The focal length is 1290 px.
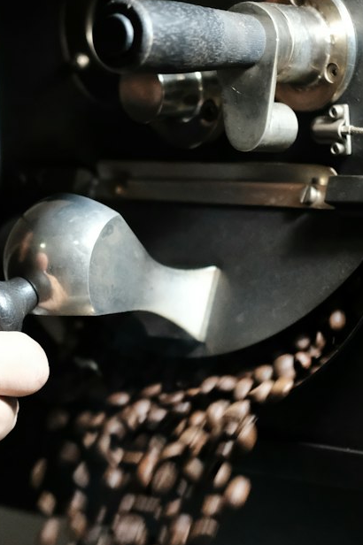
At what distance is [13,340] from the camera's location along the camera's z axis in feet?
2.49

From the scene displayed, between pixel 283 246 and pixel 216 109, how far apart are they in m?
0.11

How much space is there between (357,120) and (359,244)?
0.08m

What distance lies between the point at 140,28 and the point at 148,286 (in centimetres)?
22

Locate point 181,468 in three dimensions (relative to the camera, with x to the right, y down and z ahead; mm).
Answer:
(0, 150, 997)

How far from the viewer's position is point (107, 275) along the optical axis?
85cm

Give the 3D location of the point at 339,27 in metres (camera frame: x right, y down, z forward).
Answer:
(0.11, -0.17, 0.87)

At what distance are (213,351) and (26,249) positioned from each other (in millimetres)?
177

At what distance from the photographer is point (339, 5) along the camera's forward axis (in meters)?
0.87

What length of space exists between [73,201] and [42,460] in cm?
34

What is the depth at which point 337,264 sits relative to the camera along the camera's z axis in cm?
88

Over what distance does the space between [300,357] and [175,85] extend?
0.70ft

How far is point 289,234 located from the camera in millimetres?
912

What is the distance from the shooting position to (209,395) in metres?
0.96

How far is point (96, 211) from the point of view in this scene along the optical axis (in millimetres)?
846

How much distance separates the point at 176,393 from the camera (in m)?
0.97

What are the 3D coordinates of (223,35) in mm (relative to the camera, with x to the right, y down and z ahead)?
(26, -146, 792)

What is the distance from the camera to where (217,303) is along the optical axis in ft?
3.09
